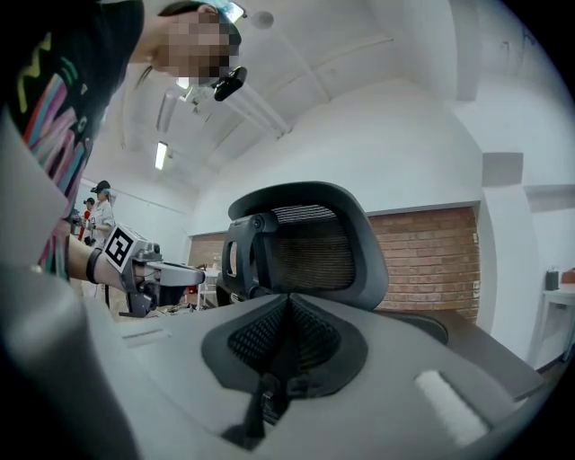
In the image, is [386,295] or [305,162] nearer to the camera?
[386,295]

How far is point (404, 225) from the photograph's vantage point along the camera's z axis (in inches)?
30.39

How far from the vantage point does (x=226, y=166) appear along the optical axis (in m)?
2.753

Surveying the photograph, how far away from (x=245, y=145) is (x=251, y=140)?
0.159 m

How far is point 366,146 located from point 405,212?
2.042 feet

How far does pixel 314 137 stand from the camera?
133.4 centimetres

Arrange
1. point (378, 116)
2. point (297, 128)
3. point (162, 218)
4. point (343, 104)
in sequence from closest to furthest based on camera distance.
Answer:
point (378, 116)
point (343, 104)
point (297, 128)
point (162, 218)

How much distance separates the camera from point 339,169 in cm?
108.0

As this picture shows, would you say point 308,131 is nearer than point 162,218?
Yes

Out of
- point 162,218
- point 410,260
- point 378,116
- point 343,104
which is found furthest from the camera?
point 162,218

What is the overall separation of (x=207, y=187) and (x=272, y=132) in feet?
8.213

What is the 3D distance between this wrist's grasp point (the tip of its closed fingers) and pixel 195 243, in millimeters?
3986

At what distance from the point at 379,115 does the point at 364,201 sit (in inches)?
35.40

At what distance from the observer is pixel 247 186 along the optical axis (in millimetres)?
1930

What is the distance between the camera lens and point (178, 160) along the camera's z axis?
248.6cm

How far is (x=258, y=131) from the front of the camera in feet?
6.328

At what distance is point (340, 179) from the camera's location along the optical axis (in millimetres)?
1054

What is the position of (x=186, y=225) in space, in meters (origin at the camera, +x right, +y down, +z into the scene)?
(-2.975, -0.042, 3.436)

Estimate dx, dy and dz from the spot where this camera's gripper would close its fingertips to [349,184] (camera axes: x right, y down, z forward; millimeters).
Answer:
(489, -385, 895)

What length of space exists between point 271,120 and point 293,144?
0.443 meters

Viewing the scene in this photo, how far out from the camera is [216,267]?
197.0cm

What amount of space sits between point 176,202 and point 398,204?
4.727 m

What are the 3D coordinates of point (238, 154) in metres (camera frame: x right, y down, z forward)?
(-0.997, -1.437, 2.458)

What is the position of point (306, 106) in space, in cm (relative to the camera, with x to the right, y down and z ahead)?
(25.1, -162.3, 147.6)

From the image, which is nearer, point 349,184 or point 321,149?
point 349,184

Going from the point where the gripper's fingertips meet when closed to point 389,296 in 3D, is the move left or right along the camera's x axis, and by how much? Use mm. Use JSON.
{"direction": "right", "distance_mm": 681}

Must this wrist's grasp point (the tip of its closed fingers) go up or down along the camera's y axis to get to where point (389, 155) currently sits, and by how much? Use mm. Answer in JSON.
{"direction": "up", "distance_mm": 591}
